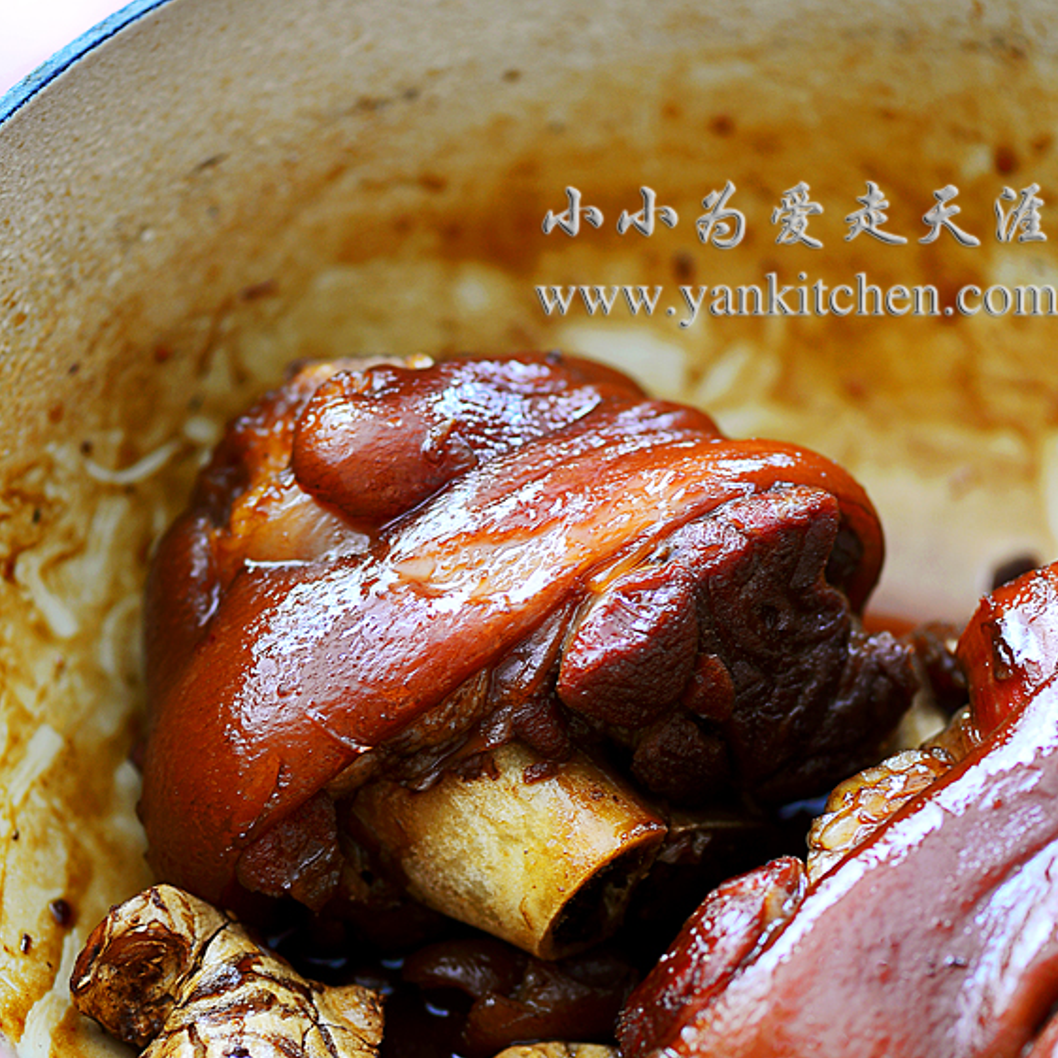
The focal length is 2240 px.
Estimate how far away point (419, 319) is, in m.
0.45
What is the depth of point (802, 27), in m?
0.43
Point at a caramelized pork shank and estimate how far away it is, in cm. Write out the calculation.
Pixel: (498, 634)
Endpoints: (153, 679), (872, 583)
Span in the image = √((872 - 153)² + (679 - 583)²) = 725 px
Actual span ≈ 11.5 cm
Distance from the camera = focal length × actual span / span in the image = 2240 × 11.5 / 725 = 35.5 cm
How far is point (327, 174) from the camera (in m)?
0.42
